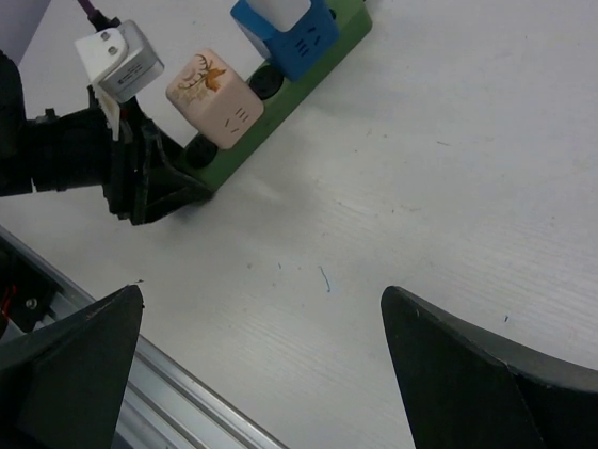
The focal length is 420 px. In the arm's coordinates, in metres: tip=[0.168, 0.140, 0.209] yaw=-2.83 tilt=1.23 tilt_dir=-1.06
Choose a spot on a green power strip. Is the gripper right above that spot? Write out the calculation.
Green power strip: at (350, 12)
Spot straight below the gripper: (390, 336)
Offset right in the image ≈ -0.002 m
Offset up in the image ≈ 0.273 m
Image right, in the arm's axes = (cos(yaw), sin(yaw)) = (cos(-2.83), sin(-2.83)) = (-0.952, -0.307)
Image up, in the arm's axes = (-sin(yaw), cos(yaw)) = (0.307, -0.952)
Move = offset right × image right + offset up × image up = -0.002 × (-0.952, -0.307) + 0.273 × (0.307, -0.952) = (0.086, -0.259) m
New position = tip + move = (0.168, 0.140) + (0.086, -0.259) = (0.254, -0.119) m
Length of the move = √(0.086² + (-0.259)²) = 0.273 m
Lined up (within 0.02 m)? 0.273 ≥ 0.02, so no
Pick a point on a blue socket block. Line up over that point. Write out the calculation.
Blue socket block: at (293, 50)
Spot straight below the gripper: (390, 336)
Offset right in the image ≈ -0.044 m
Offset up in the image ≈ 0.225 m
Image right, in the arm's axes = (cos(yaw), sin(yaw)) = (cos(-2.83), sin(-2.83)) = (-0.952, -0.307)
Image up, in the arm's axes = (-sin(yaw), cos(yaw)) = (0.307, -0.952)
Move = offset right × image right + offset up × image up = -0.044 × (-0.952, -0.307) + 0.225 × (0.307, -0.952) = (0.111, -0.201) m
New position = tip + move = (0.168, 0.140) + (0.111, -0.201) = (0.279, -0.061) m
Length of the move = √(0.111² + (-0.201)²) = 0.230 m
Lined up already (within 0.02 m)? 0.230 ≥ 0.02, so no
